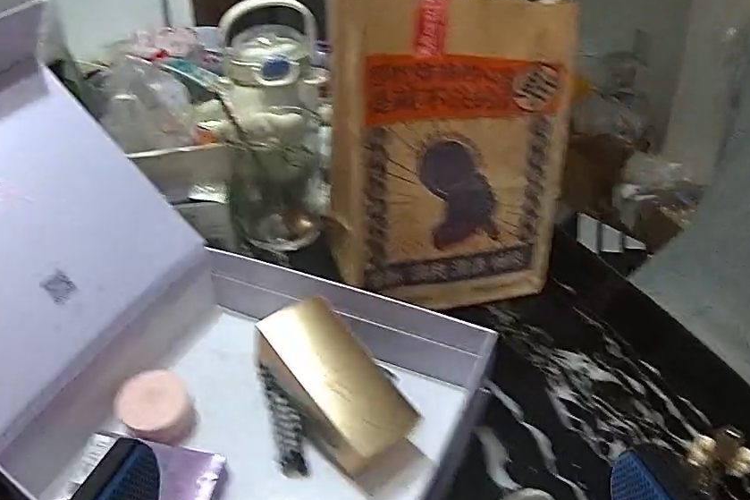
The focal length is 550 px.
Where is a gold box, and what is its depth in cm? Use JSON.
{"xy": [360, 416], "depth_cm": 29.1}
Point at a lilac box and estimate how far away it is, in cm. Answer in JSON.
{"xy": [7, 247], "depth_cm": 29.3}
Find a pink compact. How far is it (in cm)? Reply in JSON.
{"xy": [151, 404], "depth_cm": 32.0}
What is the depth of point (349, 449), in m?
0.284
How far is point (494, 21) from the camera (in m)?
0.294
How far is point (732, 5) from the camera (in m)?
1.224
